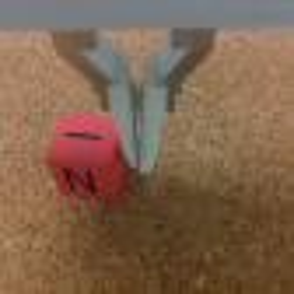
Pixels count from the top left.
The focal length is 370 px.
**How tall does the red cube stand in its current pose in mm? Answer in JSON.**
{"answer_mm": 35}

